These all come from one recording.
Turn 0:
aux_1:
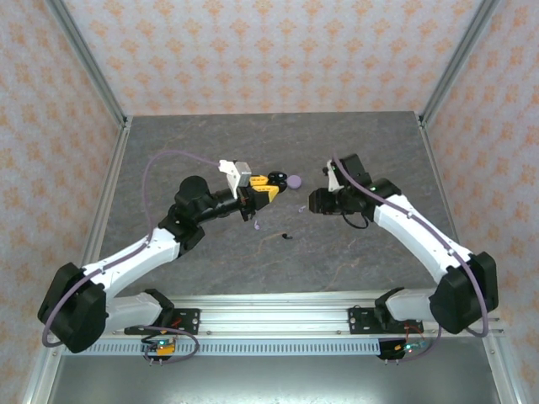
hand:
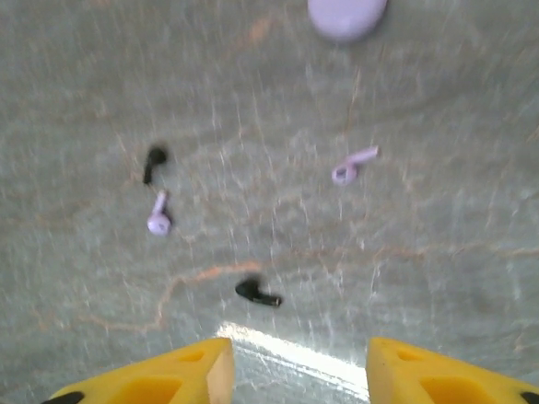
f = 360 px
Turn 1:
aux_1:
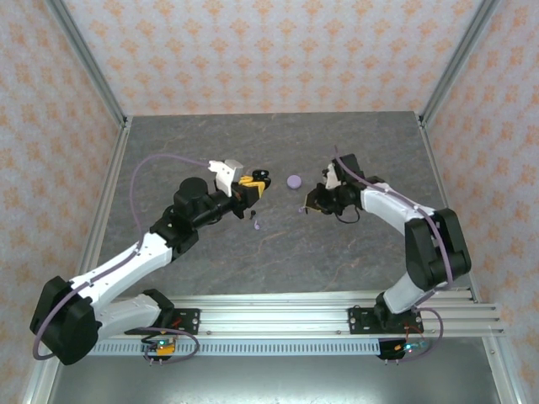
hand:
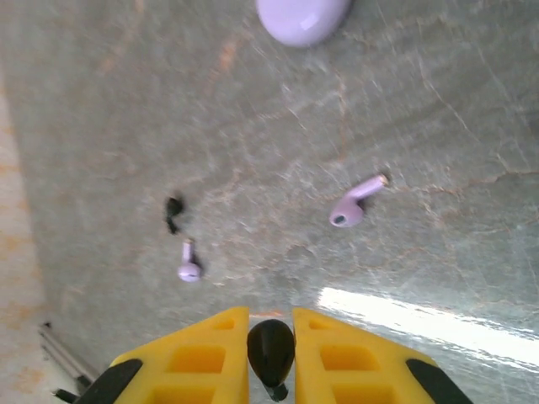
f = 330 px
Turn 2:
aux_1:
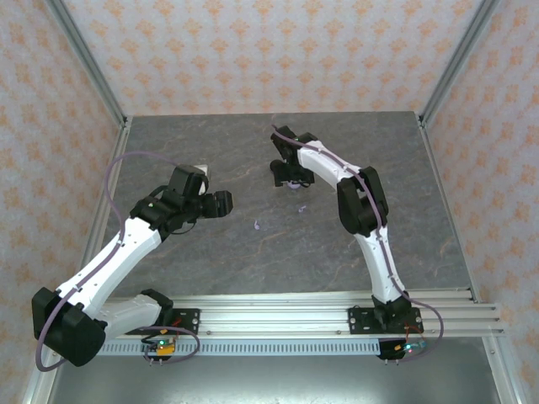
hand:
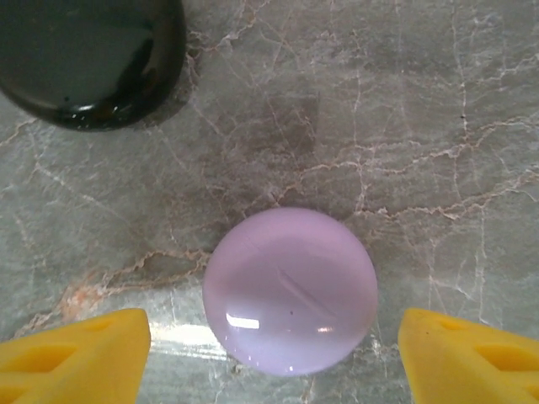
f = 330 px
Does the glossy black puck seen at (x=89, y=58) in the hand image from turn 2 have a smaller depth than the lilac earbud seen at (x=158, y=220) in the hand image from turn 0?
yes
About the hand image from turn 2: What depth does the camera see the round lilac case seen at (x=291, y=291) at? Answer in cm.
around 8.6 cm
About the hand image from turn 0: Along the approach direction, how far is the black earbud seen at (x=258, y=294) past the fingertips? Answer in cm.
around 13.5 cm
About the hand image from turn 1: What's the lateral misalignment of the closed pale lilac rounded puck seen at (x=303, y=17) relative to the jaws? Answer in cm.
right 1.3 cm
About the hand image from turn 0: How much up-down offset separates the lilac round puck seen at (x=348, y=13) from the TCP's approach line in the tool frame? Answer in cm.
up 8.8 cm
